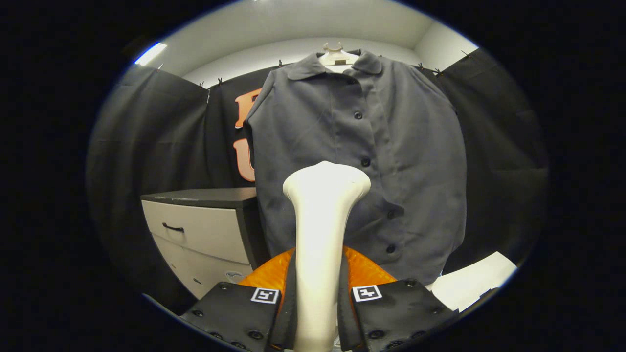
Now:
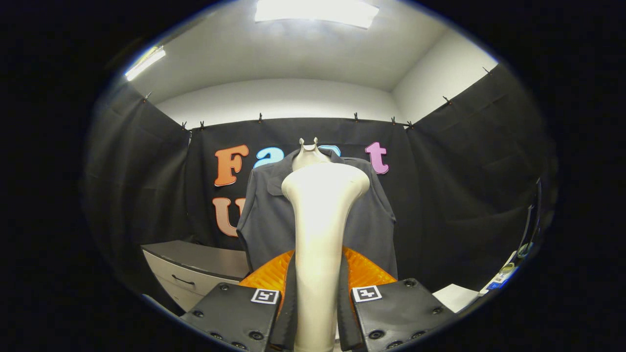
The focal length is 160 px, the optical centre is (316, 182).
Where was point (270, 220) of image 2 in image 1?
[290, 106]
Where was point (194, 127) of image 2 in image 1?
[212, 85]
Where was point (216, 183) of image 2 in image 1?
[236, 125]
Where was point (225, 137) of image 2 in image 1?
[245, 85]
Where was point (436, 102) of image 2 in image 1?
[458, 54]
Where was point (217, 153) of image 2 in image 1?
[237, 99]
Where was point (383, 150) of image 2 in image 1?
hidden
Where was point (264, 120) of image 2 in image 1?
[286, 64]
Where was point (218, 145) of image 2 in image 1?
[238, 92]
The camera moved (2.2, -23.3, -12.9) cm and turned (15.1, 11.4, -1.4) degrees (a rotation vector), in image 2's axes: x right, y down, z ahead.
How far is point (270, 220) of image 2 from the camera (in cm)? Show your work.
In image 1: (290, 106)
Lens distortion: too large to triangulate
Depth ≈ 45.3 cm
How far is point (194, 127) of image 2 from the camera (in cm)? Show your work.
In image 1: (212, 85)
Lens distortion: too large to triangulate
Depth ≈ 130.3 cm
